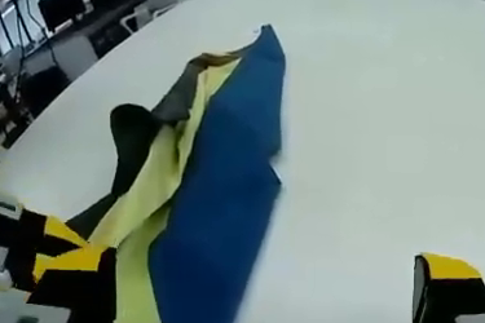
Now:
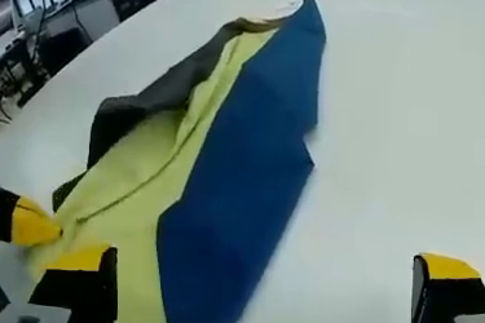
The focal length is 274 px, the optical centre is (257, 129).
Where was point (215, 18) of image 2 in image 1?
[183, 55]
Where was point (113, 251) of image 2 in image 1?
on the gripper
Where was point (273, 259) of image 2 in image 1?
[253, 272]
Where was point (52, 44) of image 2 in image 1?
[32, 83]
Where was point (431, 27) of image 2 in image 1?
[393, 39]
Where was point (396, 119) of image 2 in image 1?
[359, 134]
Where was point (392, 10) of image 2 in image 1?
[355, 27]
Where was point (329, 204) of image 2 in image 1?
[300, 219]
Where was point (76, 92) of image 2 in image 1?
[61, 133]
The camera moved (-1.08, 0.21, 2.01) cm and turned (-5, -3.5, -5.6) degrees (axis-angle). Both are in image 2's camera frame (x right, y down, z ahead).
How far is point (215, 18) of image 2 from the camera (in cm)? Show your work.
Match in image 1: (183, 55)
Lens distortion: too large to triangulate
Depth ≈ 49.4 cm
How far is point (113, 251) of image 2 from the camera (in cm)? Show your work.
Match in image 1: it moves with the camera, so can't triangulate
Depth ≈ 9.3 cm
